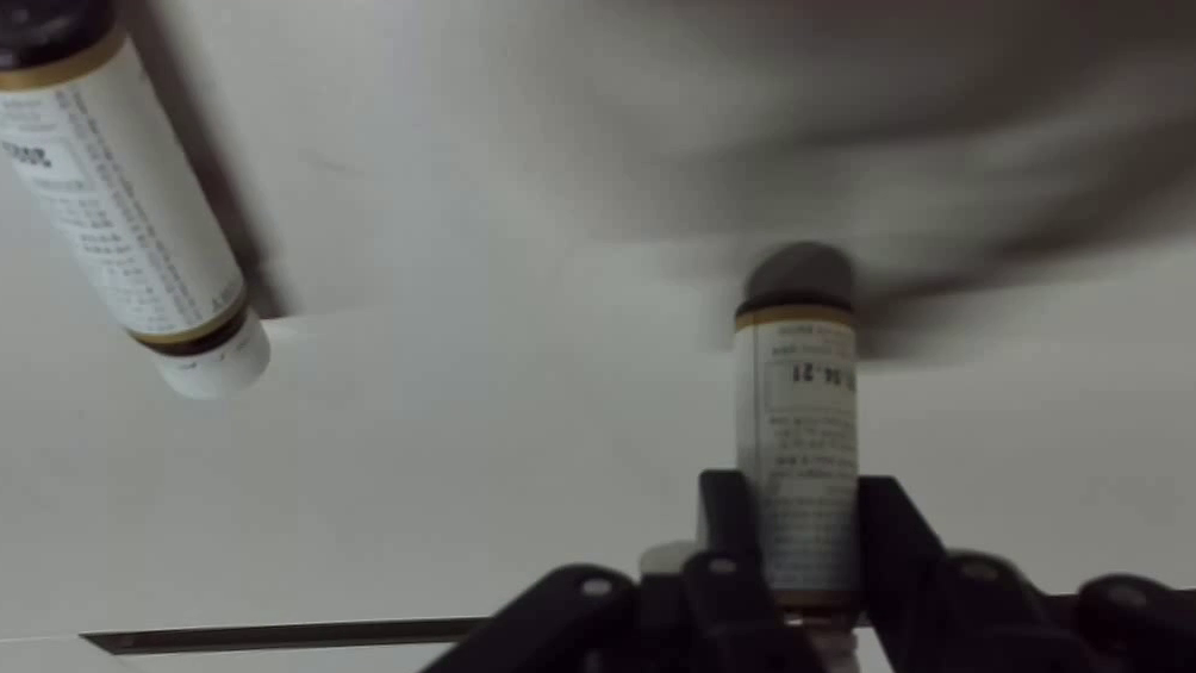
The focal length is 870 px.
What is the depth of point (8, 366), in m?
0.212
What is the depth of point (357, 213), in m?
0.170
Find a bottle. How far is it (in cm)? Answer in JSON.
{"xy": [39, 55], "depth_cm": 12.3}
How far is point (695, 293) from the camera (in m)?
0.183
